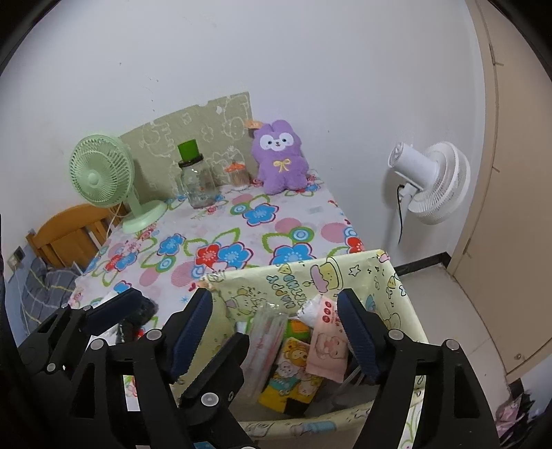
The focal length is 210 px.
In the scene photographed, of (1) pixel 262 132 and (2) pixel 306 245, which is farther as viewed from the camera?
(1) pixel 262 132

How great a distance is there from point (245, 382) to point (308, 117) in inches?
26.30

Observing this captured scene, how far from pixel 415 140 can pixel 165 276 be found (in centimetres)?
91.1

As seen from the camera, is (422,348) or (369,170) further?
(369,170)

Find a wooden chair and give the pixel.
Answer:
(65, 235)

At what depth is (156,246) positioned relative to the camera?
46.1 centimetres

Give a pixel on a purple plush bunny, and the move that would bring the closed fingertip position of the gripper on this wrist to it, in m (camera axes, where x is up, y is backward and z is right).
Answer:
[279, 155], offset (0.248, -0.399, 0.012)

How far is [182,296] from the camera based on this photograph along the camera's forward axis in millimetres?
325

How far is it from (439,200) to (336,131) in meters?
0.386

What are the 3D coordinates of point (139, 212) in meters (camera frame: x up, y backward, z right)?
(0.079, -0.581, -0.432)

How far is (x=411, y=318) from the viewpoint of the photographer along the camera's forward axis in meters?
0.138

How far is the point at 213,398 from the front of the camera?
65 millimetres

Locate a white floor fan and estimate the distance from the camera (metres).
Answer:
(427,182), 0.517 metres

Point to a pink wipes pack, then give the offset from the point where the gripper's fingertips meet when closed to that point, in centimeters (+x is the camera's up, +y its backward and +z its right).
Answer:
(328,348), offset (-6.7, -4.5, 4.9)

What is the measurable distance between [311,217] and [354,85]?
48.0 centimetres

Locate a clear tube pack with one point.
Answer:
(265, 331)

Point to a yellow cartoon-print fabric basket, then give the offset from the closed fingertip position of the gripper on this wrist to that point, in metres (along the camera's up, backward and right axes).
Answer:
[345, 276], offset (-0.005, -0.083, 0.074)

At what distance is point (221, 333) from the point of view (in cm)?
21.3

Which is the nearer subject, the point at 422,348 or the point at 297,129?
the point at 422,348

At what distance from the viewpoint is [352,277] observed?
0.214m

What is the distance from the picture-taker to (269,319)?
0.210 meters

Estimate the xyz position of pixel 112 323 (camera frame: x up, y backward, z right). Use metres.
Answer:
(-0.061, -0.108, -0.114)

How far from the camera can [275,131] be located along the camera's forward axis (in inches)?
21.89
